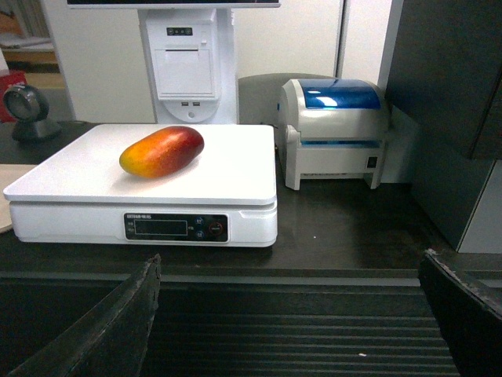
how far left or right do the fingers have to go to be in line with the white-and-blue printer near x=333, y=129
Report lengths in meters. right 0.109 meters
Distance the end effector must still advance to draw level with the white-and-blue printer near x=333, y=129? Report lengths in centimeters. about 42.3 centimeters
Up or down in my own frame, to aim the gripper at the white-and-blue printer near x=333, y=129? down
